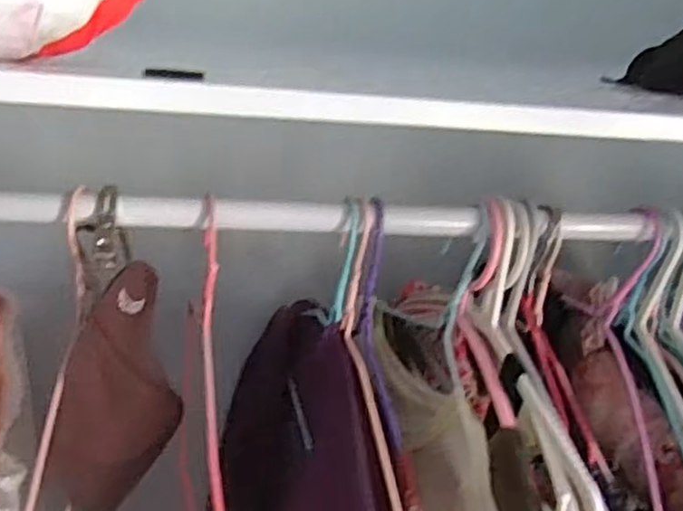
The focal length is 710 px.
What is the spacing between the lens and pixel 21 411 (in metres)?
0.532

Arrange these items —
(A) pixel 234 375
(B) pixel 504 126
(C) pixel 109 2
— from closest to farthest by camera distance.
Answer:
1. (C) pixel 109 2
2. (B) pixel 504 126
3. (A) pixel 234 375

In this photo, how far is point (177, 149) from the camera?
651 mm

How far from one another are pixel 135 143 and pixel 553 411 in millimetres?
427

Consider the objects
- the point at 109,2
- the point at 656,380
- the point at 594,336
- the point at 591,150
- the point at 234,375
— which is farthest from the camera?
the point at 591,150

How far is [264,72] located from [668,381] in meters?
1.180

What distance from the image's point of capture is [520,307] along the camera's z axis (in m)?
0.538

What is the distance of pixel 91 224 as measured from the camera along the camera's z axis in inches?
17.61

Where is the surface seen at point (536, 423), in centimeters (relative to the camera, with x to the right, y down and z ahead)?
(12.2, 10.6, 45.0)

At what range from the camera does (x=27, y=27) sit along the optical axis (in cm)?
34.4

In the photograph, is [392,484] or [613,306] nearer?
[392,484]

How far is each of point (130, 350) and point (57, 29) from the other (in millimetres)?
236

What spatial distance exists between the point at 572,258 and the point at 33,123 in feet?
1.945

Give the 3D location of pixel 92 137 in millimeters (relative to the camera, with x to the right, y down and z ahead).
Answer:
(-230, -109, 642)

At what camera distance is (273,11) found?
145.1 cm

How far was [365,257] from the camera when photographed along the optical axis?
0.497 m

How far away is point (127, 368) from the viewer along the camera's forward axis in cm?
49.8

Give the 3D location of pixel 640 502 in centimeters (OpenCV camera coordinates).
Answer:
(21.9, 18.2, 53.1)

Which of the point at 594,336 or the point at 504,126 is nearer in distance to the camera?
the point at 504,126

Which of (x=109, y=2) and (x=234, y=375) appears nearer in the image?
(x=109, y=2)

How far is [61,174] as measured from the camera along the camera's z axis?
65.3cm

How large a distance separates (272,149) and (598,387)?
377 millimetres

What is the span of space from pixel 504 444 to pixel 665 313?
0.649 ft
